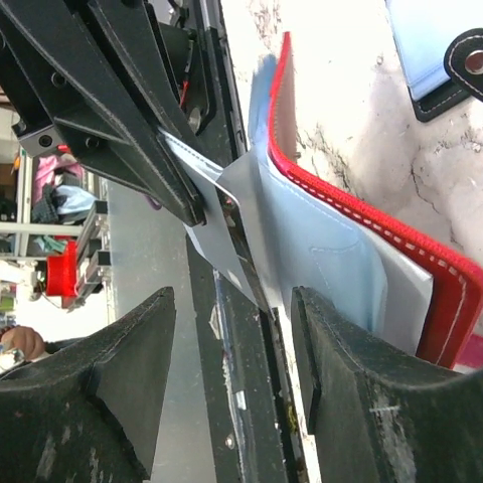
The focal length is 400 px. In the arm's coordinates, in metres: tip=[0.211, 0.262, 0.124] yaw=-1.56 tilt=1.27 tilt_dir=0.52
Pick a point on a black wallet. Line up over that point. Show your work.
Black wallet: at (474, 55)
Spot straight below the gripper: (265, 295)
Offset right in the image ≈ 0.059 m
Offset up in the image ≈ 0.090 m
Image right, in the arm's axes = (cos(yaw), sin(yaw)) = (cos(-1.56), sin(-1.56)) = (0.011, -1.000)
Image up, in the arm's axes = (-sin(yaw), cos(yaw)) = (1.000, 0.011)
Move = offset right × image right + offset up × image up = 0.059 × (0.011, -1.000) + 0.090 × (1.000, 0.011) = (0.091, -0.058) m
New position = tip + move = (0.211, 0.262) + (0.091, -0.058) = (0.302, 0.204) m
Distance to move = √(0.091² + (-0.058)²) = 0.108 m
Lined up already (within 0.02 m)? 0.108 ≥ 0.02, so no
